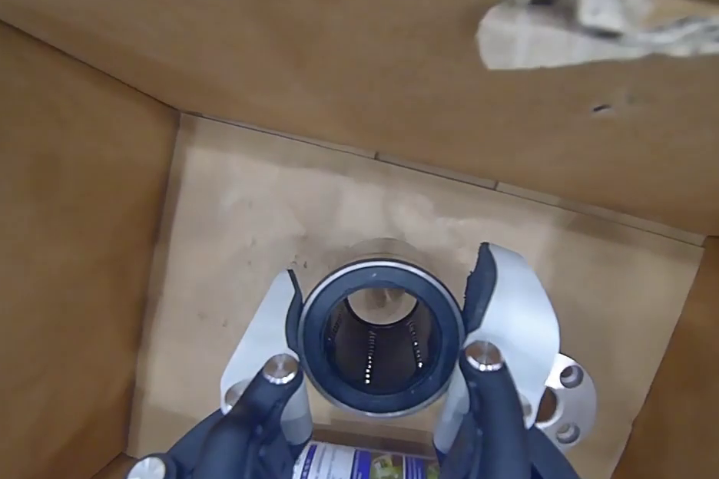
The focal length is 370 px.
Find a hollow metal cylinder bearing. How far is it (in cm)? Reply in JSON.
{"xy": [378, 310], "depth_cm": 19.9}
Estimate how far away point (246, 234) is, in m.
0.206
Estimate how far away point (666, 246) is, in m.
0.185
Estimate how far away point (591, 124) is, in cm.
8.7
